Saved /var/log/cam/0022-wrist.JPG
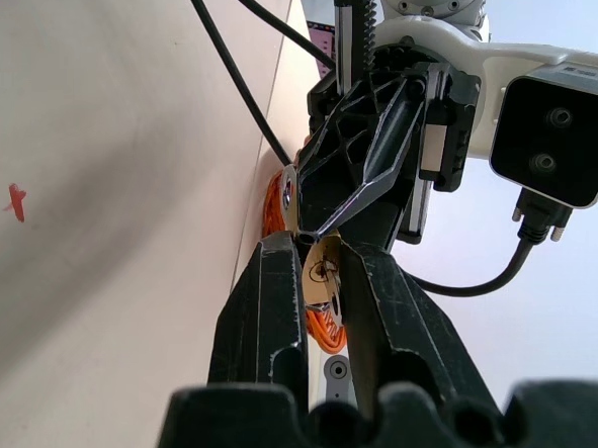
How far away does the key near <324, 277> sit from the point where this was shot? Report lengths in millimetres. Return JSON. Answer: {"result_mm": 101}
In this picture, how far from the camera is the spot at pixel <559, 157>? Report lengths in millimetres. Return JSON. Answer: {"result_mm": 143}
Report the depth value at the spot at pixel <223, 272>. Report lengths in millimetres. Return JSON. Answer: {"result_mm": 337}
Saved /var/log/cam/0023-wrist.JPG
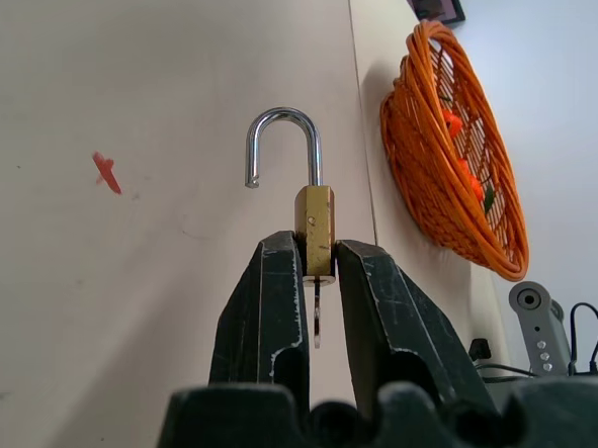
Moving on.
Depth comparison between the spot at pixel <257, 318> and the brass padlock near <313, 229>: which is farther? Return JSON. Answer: {"result": "brass padlock near <313, 229>"}
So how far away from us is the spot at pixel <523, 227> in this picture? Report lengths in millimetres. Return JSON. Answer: {"result_mm": 436}
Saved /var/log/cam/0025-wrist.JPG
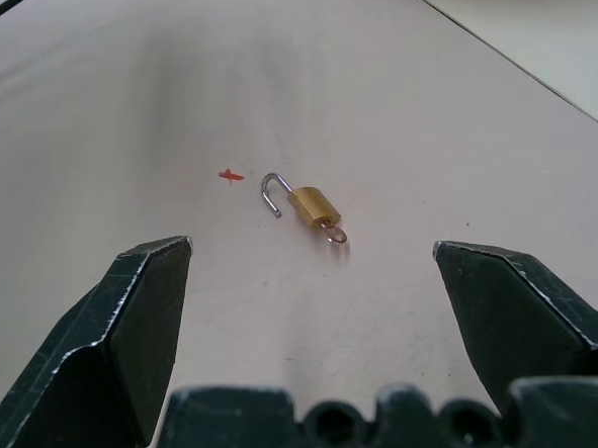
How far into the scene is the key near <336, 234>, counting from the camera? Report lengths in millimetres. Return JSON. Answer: {"result_mm": 223}
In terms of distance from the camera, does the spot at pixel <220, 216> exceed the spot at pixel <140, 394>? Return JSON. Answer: {"result": true}
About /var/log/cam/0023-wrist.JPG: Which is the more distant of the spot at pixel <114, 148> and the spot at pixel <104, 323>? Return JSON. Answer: {"result": "spot at pixel <114, 148>"}
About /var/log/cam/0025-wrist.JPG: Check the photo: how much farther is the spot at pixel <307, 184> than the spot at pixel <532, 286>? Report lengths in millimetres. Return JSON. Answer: {"result_mm": 176}
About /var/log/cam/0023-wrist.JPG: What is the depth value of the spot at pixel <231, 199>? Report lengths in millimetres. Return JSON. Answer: {"result_mm": 205}
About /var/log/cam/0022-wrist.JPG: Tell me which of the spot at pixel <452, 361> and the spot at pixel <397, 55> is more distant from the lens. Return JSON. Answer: {"result": "spot at pixel <397, 55>"}
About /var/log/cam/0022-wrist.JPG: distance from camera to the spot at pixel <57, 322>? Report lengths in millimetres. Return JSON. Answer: {"result_mm": 172}
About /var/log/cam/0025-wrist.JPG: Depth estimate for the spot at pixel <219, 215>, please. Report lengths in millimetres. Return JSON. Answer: {"result_mm": 236}
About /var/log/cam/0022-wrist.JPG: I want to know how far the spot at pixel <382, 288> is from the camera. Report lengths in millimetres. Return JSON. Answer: {"result_mm": 73}
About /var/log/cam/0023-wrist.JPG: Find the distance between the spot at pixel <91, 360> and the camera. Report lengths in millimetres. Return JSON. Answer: {"result_mm": 124}
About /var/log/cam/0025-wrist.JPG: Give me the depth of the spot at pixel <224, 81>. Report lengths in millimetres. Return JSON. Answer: {"result_mm": 302}
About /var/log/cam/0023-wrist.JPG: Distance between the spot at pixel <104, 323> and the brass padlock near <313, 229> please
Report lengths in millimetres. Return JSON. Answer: {"result_mm": 80}
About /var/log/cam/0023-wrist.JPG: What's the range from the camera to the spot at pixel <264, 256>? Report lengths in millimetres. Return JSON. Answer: {"result_mm": 85}
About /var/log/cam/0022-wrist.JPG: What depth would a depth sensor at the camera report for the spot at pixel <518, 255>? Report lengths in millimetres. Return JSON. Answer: {"result_mm": 183}
